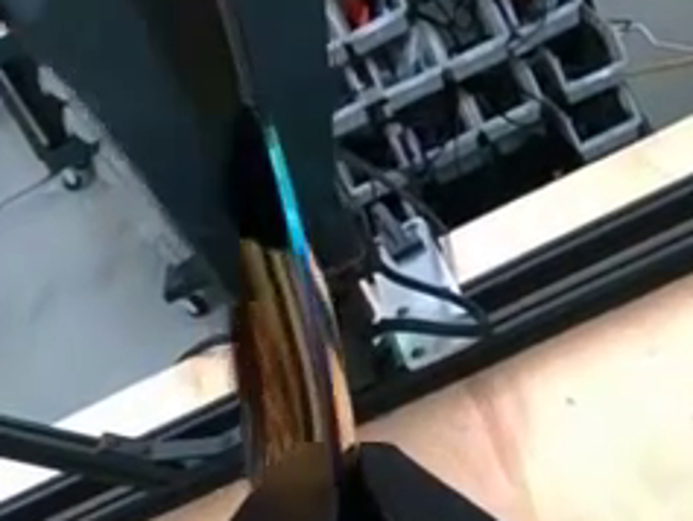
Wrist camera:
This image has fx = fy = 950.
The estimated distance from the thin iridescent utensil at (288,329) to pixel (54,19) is 4 cm.
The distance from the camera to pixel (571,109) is 225 cm.
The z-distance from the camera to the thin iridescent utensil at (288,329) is 11 cm.
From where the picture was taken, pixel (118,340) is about 282 cm away.
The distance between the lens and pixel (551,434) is 52 cm.
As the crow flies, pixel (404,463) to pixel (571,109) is 223 cm.
